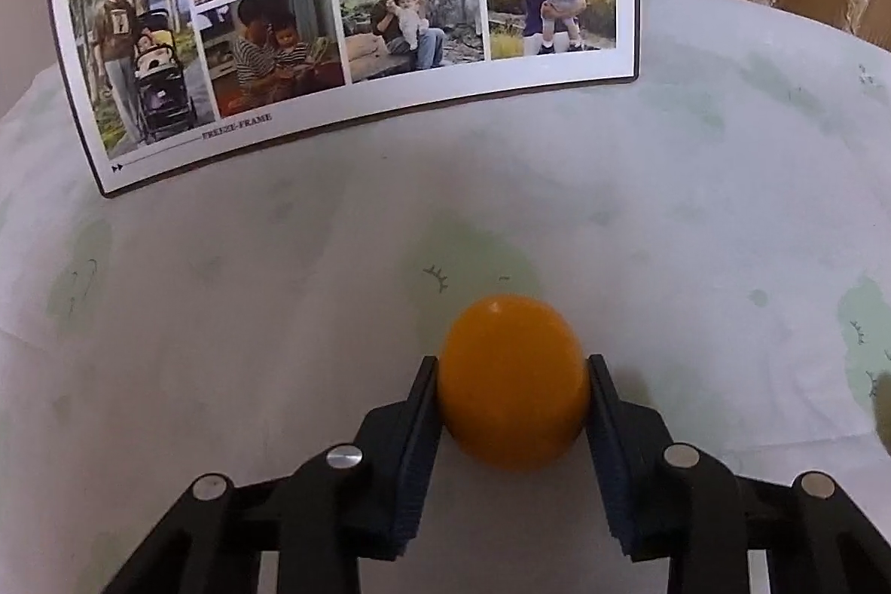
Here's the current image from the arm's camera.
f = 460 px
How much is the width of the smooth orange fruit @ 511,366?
3.4 cm
